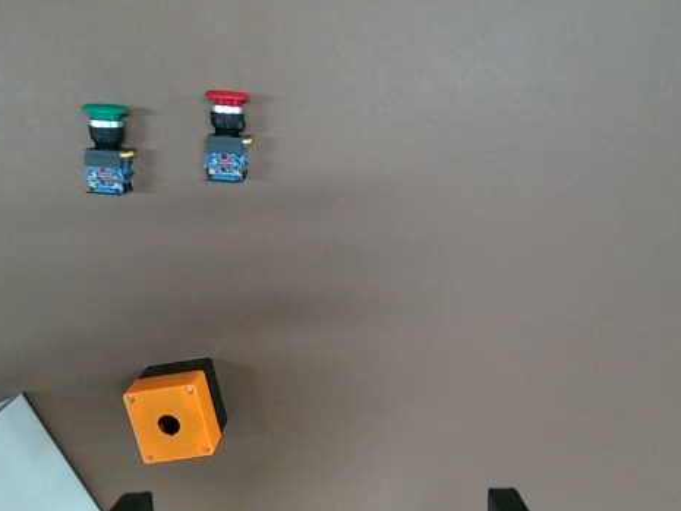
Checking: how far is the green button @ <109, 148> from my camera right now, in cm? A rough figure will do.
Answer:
It's about 53 cm away.
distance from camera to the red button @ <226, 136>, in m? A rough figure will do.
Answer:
Roughly 0.51 m.
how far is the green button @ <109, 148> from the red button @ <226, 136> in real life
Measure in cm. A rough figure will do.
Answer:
Somewhere around 11 cm.
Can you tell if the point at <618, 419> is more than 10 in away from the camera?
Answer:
Yes.
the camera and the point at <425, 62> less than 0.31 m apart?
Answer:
No.
